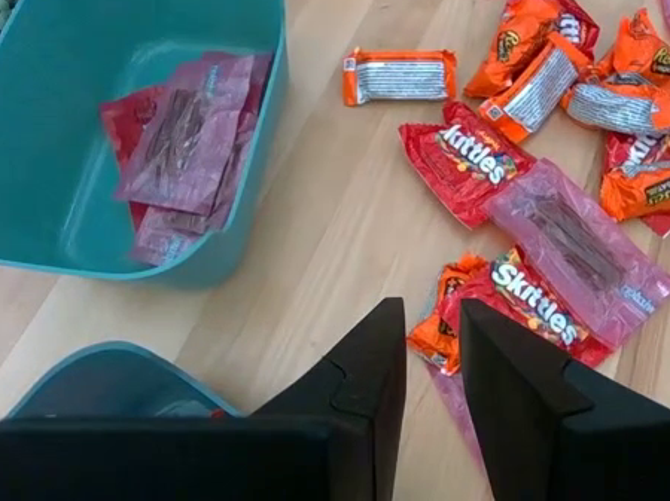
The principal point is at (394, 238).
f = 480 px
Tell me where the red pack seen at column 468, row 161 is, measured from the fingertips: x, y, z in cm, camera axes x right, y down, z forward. (3.6, -6.7, 19.2)
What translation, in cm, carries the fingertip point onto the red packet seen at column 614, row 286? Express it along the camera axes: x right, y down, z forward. (11.8, 0.9, 17.1)
